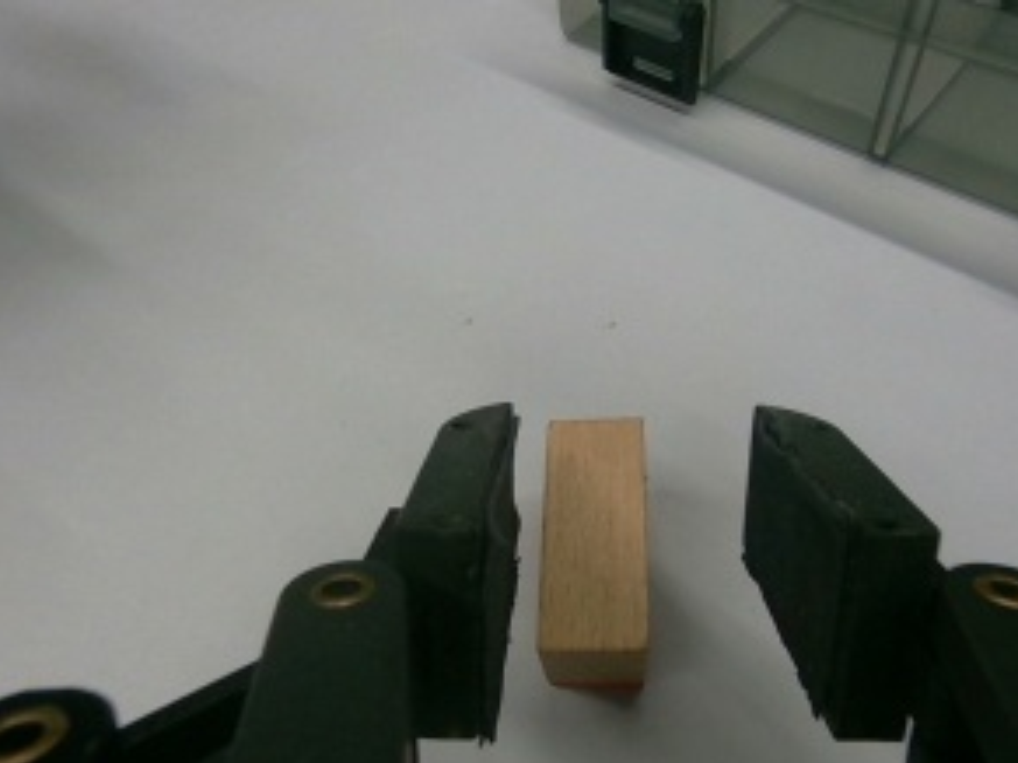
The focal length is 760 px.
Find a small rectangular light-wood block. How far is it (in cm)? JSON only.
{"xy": [596, 544], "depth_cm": 9.3}
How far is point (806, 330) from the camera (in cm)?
15.3
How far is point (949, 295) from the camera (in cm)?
15.4
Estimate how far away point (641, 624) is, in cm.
8.8
